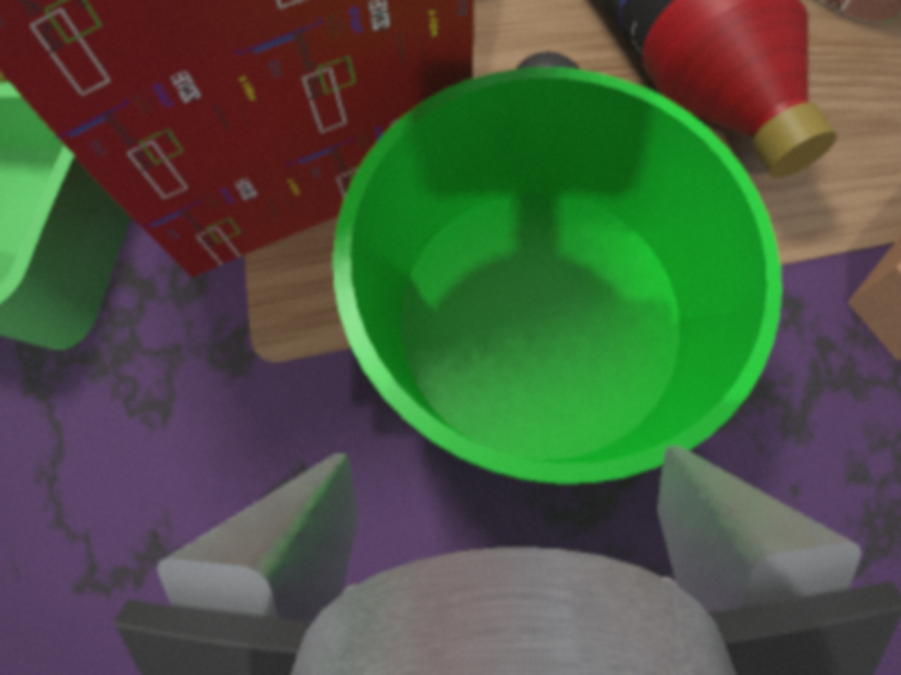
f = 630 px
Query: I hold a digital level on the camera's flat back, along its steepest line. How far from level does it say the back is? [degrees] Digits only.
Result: 17
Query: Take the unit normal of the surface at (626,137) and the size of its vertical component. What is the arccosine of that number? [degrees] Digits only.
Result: 84
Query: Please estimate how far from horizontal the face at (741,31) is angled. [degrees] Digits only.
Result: 44
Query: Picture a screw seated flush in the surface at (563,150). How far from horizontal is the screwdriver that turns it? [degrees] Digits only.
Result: 8
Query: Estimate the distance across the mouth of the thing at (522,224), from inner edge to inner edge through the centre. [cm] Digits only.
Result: 10.8
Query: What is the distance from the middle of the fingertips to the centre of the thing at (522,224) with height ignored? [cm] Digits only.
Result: 6.2
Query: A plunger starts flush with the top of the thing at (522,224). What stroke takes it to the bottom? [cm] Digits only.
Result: 5.6
